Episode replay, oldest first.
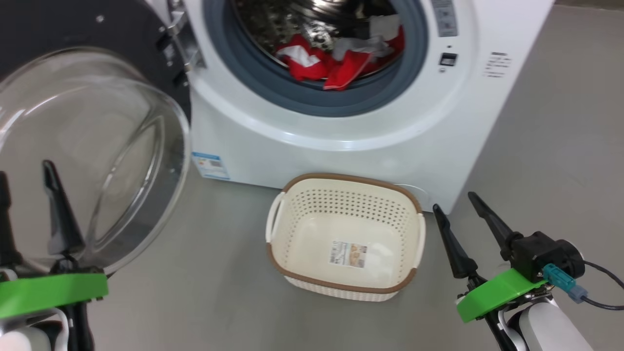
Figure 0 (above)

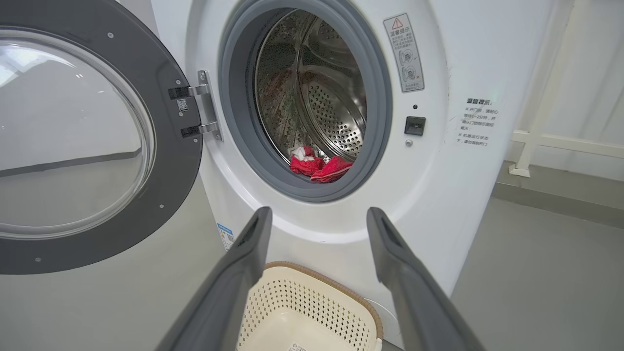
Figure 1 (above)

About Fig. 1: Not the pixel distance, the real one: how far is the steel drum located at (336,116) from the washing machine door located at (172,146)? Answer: 461 millimeters.
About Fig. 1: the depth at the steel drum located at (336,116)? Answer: 732 millimeters.
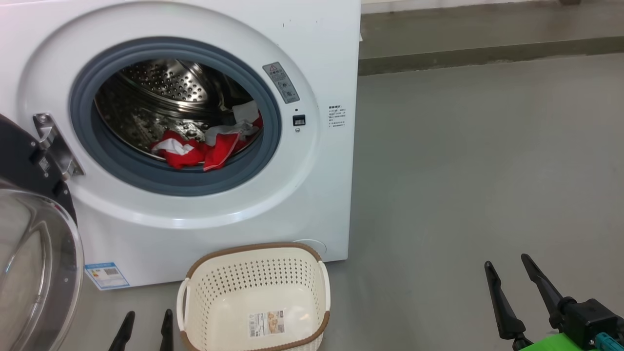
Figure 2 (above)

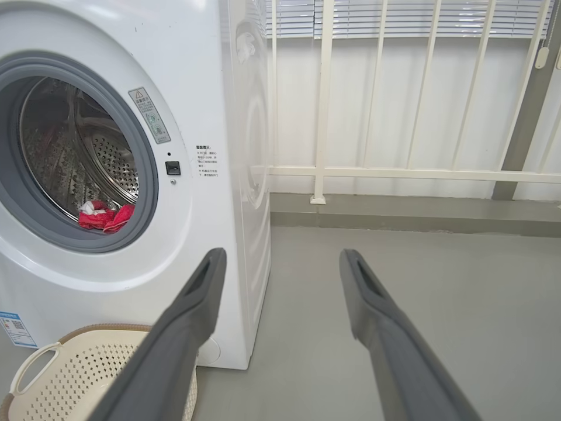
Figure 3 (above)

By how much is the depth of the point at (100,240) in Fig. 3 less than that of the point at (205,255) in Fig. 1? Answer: 229 millimeters.
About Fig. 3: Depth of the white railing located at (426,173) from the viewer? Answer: 1218 millimeters.
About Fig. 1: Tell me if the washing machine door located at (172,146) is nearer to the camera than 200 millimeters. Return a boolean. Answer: False
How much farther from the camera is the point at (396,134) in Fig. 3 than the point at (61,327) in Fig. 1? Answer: 678 millimeters.
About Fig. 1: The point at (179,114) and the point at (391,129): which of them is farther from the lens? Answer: The point at (179,114).
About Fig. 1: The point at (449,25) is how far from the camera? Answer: 216 millimeters.
